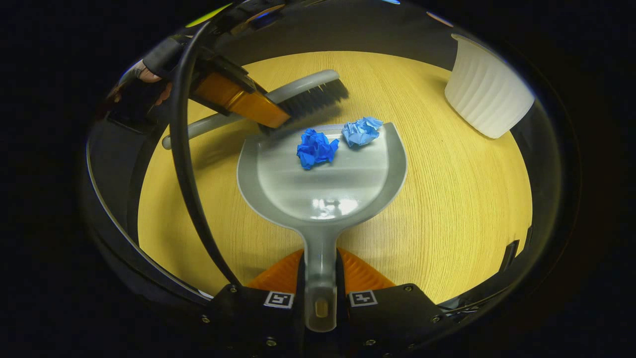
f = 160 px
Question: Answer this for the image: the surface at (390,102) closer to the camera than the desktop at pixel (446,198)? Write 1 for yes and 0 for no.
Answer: 0

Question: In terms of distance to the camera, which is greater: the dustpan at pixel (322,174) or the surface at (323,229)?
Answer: The dustpan at pixel (322,174).

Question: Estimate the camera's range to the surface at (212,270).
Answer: 18.1 centimetres.

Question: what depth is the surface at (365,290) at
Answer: 8.0 centimetres.

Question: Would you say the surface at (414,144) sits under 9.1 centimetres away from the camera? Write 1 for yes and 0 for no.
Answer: 0

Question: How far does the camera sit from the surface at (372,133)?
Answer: 17.3 centimetres.

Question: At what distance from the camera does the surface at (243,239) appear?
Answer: 18.5 centimetres.

